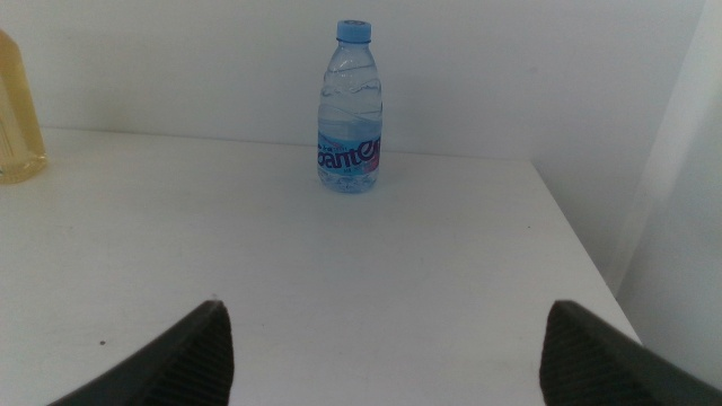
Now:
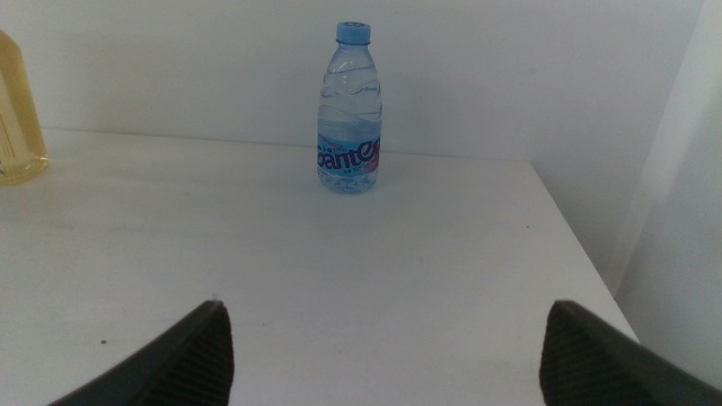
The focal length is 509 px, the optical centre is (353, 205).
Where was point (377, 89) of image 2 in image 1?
[377, 88]
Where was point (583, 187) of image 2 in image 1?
[584, 186]
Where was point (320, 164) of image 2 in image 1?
[321, 163]
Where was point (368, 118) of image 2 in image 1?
[368, 118]
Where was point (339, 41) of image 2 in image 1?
[339, 39]
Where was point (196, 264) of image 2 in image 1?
[196, 264]
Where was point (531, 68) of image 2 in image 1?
[533, 66]
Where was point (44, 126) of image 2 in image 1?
[43, 125]
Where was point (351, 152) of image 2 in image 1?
[351, 151]
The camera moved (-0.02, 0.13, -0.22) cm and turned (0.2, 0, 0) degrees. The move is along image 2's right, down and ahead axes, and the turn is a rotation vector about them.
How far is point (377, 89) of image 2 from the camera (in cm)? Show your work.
In image 1: (377, 88)
Lens distortion: small
Without the rotation = (377, 88) rotated by (-0.2, 0, 0) degrees = (377, 90)
Parallax in y = 90 - 89 = 1 px, too small to triangulate
Depth by eye ~ 50.9 cm
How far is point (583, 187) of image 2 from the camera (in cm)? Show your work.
In image 1: (584, 186)
Lens distortion: small
Without the rotation = (584, 186) rotated by (-0.2, 0, 0) degrees = (584, 188)
Parallax in x = 584 - 583 = 1 px, too small to triangulate
Depth by eye ~ 67.0 cm
